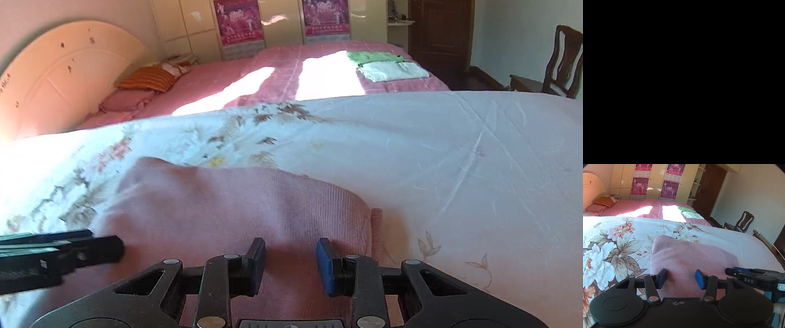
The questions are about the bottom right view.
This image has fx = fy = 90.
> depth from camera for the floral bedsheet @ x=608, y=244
About 0.196 m
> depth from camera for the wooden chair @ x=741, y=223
About 2.046 m
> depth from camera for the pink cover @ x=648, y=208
About 1.095 m
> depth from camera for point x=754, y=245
About 0.459 m
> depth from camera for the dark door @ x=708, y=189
About 2.526 m
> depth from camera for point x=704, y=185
About 2.408 m
